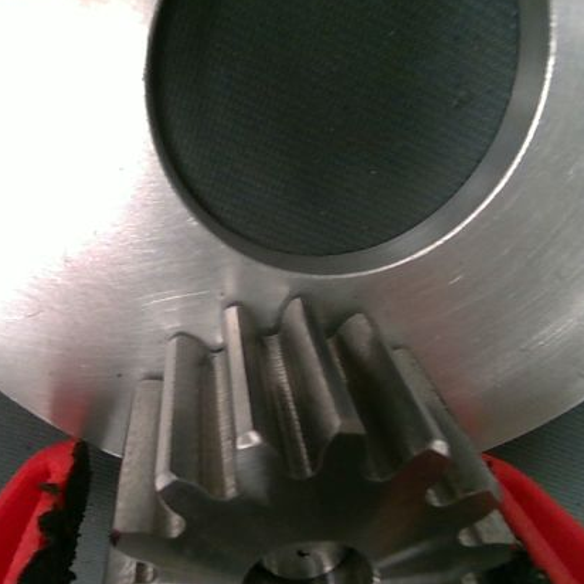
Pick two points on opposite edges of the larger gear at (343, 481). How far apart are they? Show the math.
True span ≈ 4.5 cm
Opposite edges: (121, 481), (493, 481)
Apparent span = 493 - 121 = 372 px
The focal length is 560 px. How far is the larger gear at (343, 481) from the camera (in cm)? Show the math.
Distance = focal length * true span / apparent span = 560 * 4.5 / 372 = 6.8 cm
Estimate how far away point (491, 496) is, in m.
0.065
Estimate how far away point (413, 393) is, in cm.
6.6
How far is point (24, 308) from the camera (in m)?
0.079
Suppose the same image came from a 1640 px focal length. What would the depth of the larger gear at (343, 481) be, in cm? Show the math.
Distance = focal length * true span / apparent span = 1640 * 4.5 / 372 = 19.8 cm
